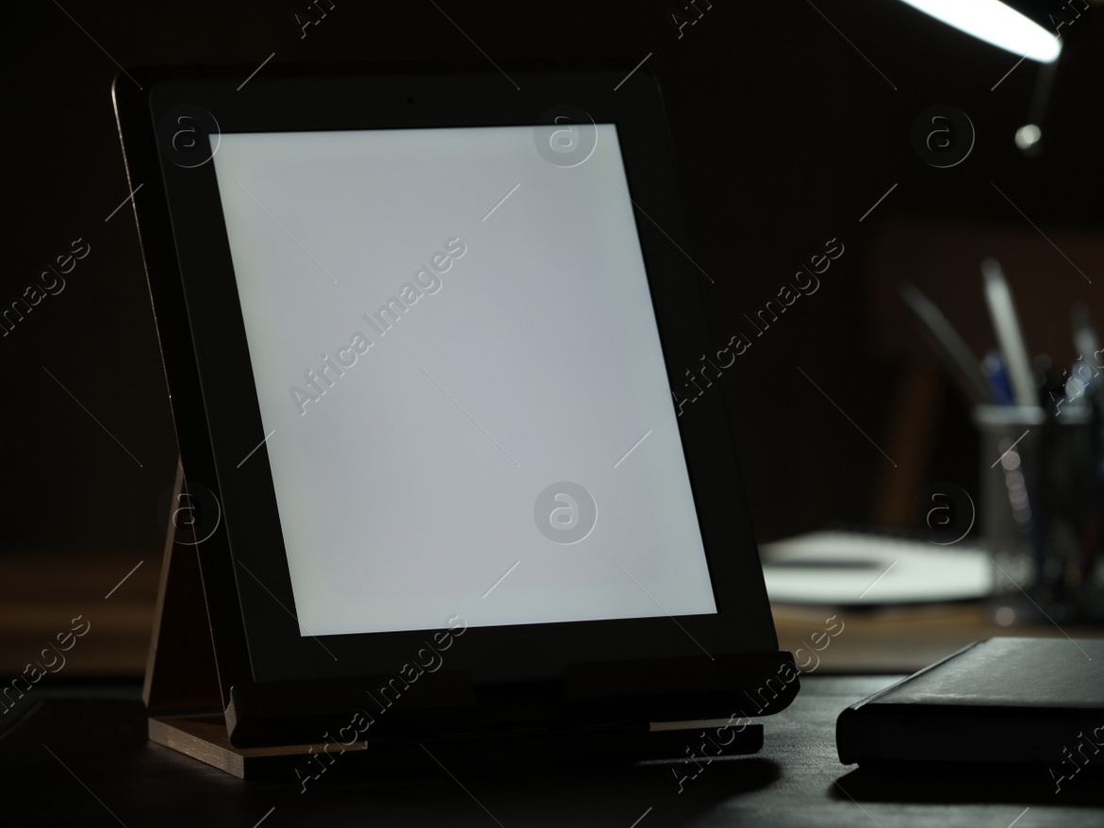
At what distance from the camera does the wooden tablet stand near 422,709 appear? 71.0 centimetres
I need to know if the pen holder is closer than 79 centimetres to the camera. nope
Can you measure the pen holder near 1073,511 to the point at 699,492? 41.2 centimetres
Let me check the distance from the pen near 1008,332 to the tablet near 436,372. 53.5 centimetres
In three-dimensional space, how far apart are the wooden tablet stand near 422,709 and the point at 419,442? 8.9 centimetres
In this picture, how far from the camera is the tablet? 76.0 centimetres
how far past the point at 535,326 is the pen near 1008,332, depth-wise 46.4 centimetres
